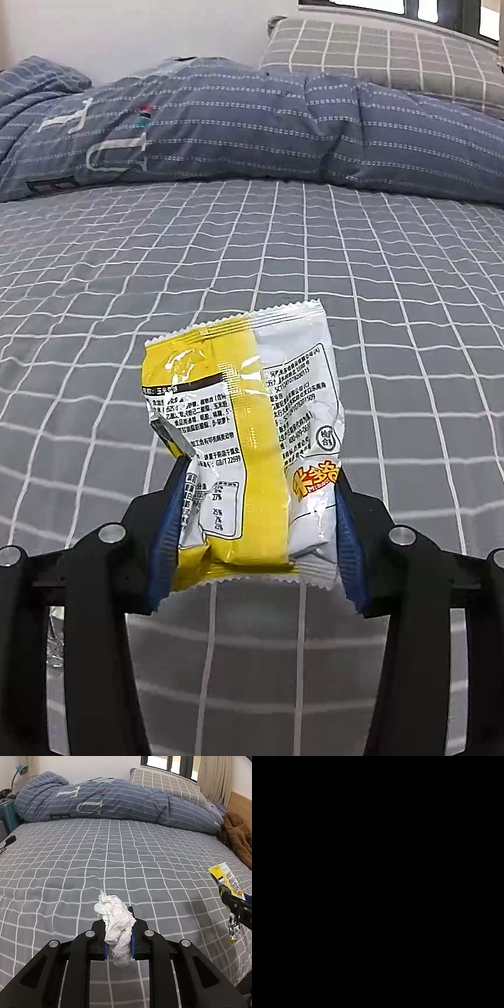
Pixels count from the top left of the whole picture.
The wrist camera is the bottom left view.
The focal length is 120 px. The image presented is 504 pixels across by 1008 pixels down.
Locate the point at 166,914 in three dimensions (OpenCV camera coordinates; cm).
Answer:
(8.4, 6.5, 23.0)

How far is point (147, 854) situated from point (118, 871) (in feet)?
0.456

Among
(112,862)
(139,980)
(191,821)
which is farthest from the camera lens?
(191,821)

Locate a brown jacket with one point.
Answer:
(244, 843)

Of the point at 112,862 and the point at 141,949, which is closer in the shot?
the point at 141,949

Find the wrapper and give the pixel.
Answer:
(224,880)

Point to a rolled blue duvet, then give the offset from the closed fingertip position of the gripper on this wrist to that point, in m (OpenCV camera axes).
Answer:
[100,802], offset (-0.126, -0.479, 0.417)

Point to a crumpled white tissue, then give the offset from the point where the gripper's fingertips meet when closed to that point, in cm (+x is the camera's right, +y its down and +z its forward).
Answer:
(115, 918), offset (0.0, -0.9, -4.4)

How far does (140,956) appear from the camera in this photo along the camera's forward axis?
6.2 cm

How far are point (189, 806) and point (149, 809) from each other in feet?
0.973

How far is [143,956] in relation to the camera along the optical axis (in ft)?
0.203

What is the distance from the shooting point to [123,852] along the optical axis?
380 millimetres

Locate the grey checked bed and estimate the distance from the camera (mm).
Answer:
(100, 856), 344 mm

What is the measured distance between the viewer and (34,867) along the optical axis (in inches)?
10.96

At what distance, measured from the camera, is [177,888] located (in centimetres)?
28.1

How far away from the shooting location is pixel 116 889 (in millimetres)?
260

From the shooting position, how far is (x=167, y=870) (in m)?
0.324

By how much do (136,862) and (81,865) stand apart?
0.157m

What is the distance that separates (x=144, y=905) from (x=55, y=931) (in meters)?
0.177

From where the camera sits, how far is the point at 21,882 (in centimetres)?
23.2

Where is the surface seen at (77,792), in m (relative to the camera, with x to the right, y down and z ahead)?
(-0.275, -0.526, 0.508)

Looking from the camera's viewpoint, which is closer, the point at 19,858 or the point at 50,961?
the point at 50,961

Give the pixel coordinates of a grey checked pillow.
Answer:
(166, 785)
